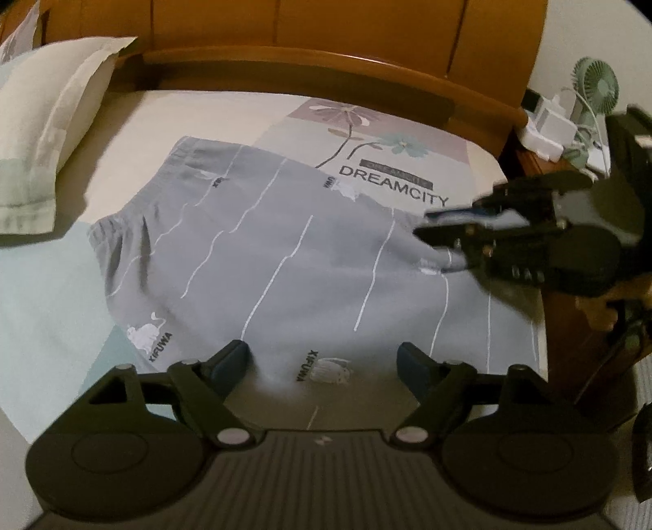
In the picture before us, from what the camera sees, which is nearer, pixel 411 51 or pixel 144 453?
pixel 144 453

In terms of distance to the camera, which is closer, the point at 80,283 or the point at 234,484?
the point at 234,484

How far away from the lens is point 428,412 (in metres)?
0.07

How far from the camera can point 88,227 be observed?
0.19m

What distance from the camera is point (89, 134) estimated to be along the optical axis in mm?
302

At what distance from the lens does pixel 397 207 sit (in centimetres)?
23.9

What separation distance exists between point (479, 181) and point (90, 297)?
367 mm

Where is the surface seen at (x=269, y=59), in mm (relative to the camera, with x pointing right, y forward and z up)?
(-76, 359, 320)

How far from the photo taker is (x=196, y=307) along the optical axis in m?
0.15

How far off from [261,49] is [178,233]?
14.04 inches

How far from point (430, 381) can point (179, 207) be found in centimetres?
17.6

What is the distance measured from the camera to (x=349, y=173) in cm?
25.9

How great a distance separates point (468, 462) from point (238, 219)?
0.17 m

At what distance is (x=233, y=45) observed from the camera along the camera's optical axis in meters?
0.37

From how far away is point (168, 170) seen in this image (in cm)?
19.3

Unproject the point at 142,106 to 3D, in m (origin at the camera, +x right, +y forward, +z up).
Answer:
(-0.283, 0.364, 0.272)

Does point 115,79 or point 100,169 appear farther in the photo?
point 115,79
